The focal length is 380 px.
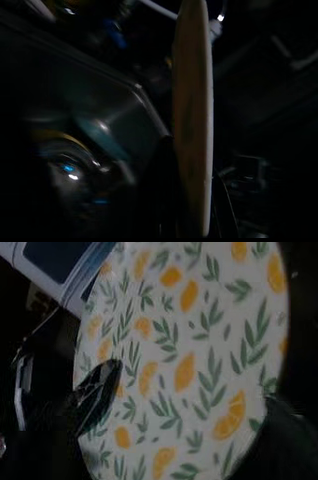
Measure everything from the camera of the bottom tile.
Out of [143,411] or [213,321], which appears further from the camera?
[143,411]

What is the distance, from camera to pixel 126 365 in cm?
25.6

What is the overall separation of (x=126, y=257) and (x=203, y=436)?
0.157 m

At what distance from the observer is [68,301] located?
569 mm

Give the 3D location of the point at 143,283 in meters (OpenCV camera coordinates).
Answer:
(-0.011, -0.055, 0.260)

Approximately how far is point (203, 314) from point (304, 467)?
0.427 ft

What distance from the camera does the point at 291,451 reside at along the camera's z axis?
9.1 cm

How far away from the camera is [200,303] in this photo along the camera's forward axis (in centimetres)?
21.0

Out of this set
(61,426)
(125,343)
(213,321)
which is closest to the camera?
(61,426)

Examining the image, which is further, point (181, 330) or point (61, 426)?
point (181, 330)

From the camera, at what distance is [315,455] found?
0.276 ft

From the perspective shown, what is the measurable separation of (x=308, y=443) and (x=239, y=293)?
0.107m

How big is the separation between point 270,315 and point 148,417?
10.0 cm

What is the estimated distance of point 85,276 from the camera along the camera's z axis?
0.545 meters

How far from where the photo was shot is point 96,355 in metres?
0.291

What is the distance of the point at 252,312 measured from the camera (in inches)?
6.70

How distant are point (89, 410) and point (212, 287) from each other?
0.375 feet

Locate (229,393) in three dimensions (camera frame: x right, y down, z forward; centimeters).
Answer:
(3.2, 1.5, 17.5)

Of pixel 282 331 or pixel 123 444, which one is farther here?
pixel 123 444

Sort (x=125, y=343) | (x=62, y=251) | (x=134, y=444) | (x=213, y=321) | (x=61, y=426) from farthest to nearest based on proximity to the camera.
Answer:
(x=62, y=251) → (x=125, y=343) → (x=134, y=444) → (x=213, y=321) → (x=61, y=426)

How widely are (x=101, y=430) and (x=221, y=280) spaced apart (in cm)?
12.9

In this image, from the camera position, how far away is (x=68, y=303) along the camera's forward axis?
573 mm

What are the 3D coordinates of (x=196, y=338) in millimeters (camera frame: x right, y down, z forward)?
(20, -13, 206)
